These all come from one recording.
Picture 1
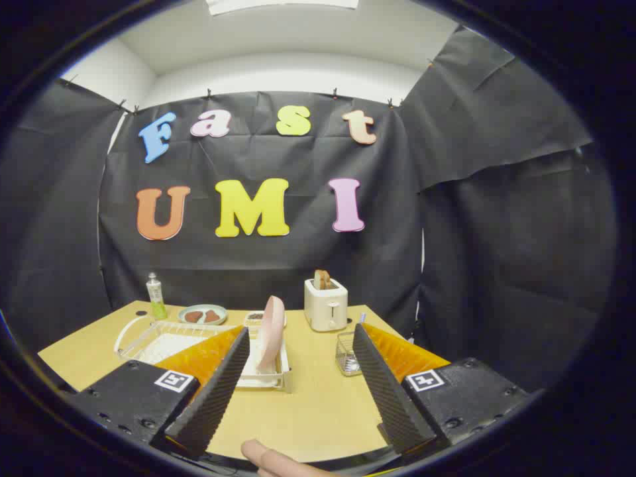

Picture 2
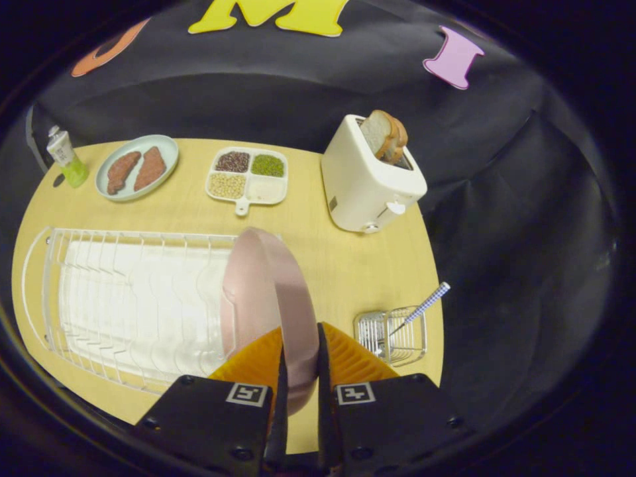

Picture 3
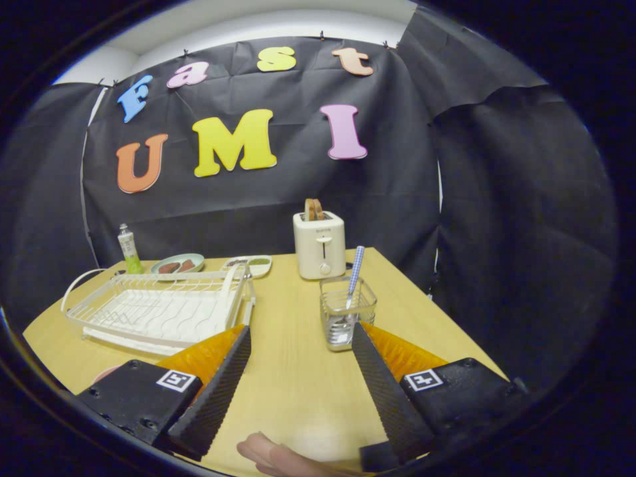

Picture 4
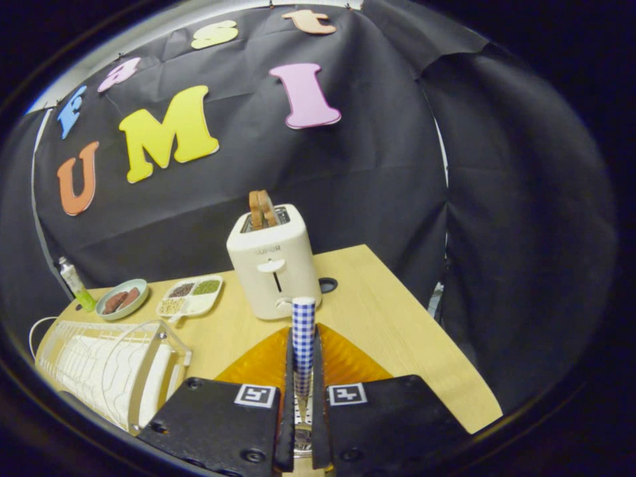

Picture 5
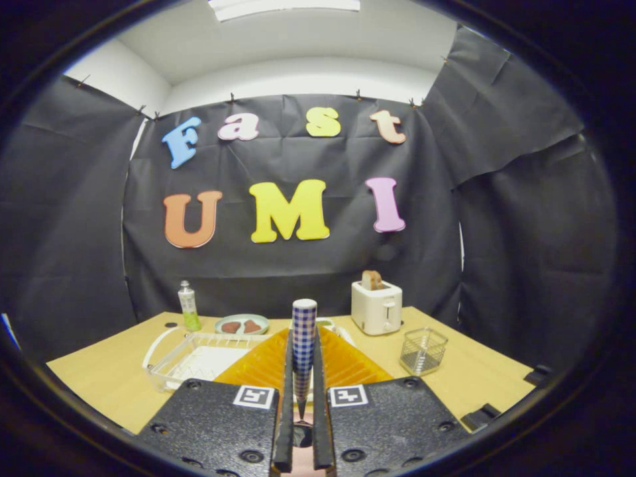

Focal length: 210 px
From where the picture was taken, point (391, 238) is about 96.5 centimetres away.
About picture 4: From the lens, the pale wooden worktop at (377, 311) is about 33.2 centimetres away.
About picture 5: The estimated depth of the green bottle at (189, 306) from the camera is 60.2 centimetres.
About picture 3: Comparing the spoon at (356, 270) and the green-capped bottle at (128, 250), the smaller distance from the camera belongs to the spoon.
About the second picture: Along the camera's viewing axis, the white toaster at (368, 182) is 31.1 centimetres out.
